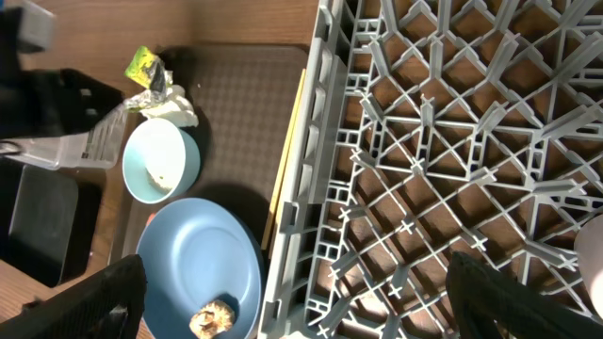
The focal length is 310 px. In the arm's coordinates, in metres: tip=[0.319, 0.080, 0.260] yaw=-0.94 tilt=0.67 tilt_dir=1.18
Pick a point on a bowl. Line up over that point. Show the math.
Bowl: pixel (162, 159)
Where the gripper would land: (392, 228)
Gap right in the image ≈ -0.326 m
Gap up in the image ≈ 0.092 m
Image right, in the arm's axes = (cos(yaw), sin(yaw)) = (cos(-0.94), sin(-0.94)) = (0.590, -0.808)
Image up, in the arm's axes = (-sin(yaw), cos(yaw)) = (0.808, 0.590)
Move = gap right · image right + gap up · image up = -0.326 · (0.590, -0.808) + 0.092 · (0.808, 0.590) = (-0.118, 0.318) m
New position = tip + move = (0.319, 0.080) + (-0.118, 0.318) = (0.201, 0.398) m
Distance to move = √((-0.118)² + 0.318²) = 0.339 m
Already lined up (within 0.02 m)? 0.339 ≥ 0.02, so no
